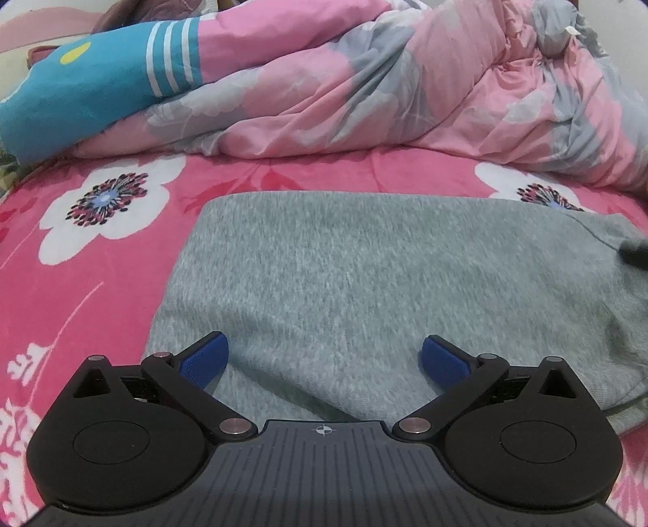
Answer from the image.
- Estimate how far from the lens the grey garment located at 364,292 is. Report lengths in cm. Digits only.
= 18.0
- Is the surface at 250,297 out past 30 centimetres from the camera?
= Nope.
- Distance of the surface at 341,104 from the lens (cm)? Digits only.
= 33.7
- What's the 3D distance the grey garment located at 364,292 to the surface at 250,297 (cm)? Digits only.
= 6.7
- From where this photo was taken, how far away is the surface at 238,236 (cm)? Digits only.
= 20.4
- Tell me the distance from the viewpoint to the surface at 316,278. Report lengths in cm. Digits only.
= 18.7
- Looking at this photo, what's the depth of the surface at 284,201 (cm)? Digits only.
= 22.0
